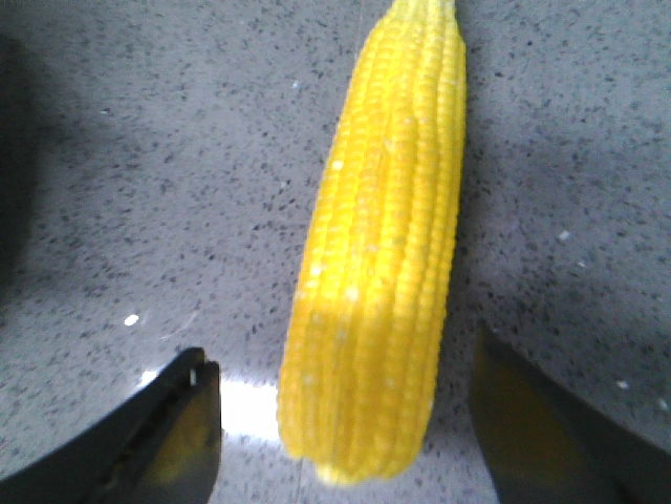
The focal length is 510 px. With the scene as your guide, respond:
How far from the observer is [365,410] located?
0.511ft

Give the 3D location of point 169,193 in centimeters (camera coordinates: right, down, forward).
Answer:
(-7.1, -2.0, 22.6)

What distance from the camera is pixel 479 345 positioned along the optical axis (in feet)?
0.36

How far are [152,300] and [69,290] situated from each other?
0.127ft

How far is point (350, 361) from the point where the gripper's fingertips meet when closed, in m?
0.04

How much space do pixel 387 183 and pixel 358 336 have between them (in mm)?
50

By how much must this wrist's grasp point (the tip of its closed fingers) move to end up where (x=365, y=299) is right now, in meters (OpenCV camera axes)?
(0.007, -0.013, 0.045)

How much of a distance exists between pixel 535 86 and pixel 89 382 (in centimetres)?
22.1

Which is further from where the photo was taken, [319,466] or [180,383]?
[319,466]

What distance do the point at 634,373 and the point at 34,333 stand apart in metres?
0.24

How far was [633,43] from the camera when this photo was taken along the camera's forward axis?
20.8cm

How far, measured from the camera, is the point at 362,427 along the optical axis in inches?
6.15

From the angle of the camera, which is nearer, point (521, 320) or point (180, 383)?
point (180, 383)

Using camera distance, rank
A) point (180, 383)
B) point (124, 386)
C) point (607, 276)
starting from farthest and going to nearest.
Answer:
1. point (124, 386)
2. point (607, 276)
3. point (180, 383)

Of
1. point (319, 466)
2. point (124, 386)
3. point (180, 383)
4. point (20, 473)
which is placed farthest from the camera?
point (124, 386)

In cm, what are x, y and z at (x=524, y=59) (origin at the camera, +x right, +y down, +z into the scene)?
(7.9, -7.4, 21.3)

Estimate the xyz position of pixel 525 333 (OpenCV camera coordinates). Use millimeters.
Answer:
(73, 35, 196)

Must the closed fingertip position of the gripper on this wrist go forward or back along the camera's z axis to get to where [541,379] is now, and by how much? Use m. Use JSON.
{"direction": "back", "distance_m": 0.024}

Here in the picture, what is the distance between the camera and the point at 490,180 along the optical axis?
0.681ft

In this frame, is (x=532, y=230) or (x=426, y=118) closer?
(x=426, y=118)

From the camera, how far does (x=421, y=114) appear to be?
0.17 metres

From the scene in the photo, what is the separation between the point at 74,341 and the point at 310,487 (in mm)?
116

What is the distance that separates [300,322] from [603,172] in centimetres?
13.1

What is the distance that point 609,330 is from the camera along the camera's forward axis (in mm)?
192

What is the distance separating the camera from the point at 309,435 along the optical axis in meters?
0.16

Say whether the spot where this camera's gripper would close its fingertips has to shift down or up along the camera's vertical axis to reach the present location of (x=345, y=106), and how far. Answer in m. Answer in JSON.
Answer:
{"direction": "up", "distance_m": 0.080}

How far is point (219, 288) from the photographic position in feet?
0.71
